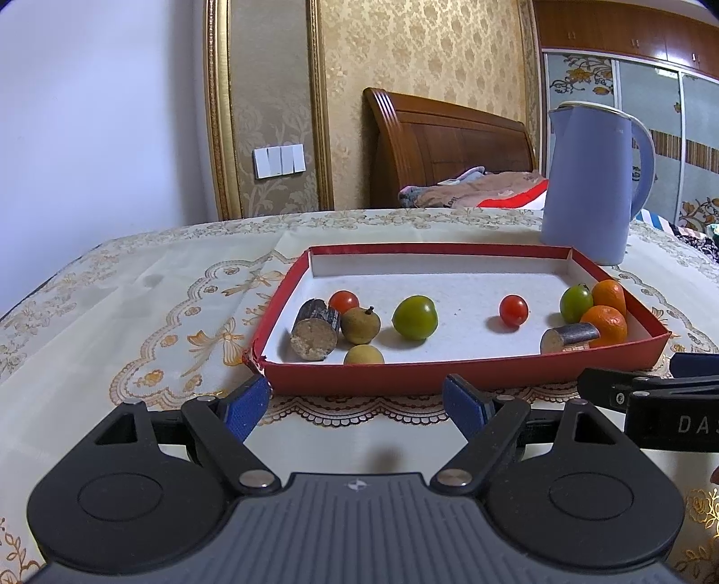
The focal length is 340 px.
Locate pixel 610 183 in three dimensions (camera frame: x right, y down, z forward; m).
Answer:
(0.353, -0.160, 0.348)

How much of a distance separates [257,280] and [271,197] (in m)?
0.681

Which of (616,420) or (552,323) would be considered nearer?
(616,420)

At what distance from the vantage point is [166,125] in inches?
28.79

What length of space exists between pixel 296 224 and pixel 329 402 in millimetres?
438

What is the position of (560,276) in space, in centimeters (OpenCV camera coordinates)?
(24.1, -2.7, 34.7)

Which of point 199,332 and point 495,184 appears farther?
point 495,184

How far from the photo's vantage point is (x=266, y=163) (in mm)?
901

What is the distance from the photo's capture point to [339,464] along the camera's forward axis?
16.3 cm

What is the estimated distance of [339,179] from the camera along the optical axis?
1.160m

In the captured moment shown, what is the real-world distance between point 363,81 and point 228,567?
1.385 meters

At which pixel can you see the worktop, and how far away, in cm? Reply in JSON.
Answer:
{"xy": [135, 288], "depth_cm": 37.4}

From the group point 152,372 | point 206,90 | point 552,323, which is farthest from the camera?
point 206,90

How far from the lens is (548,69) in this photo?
8.278 ft

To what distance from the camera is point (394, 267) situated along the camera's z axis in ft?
1.182

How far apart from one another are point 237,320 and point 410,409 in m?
0.172

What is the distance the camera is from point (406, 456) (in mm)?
166

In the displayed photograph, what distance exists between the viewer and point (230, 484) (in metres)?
0.057
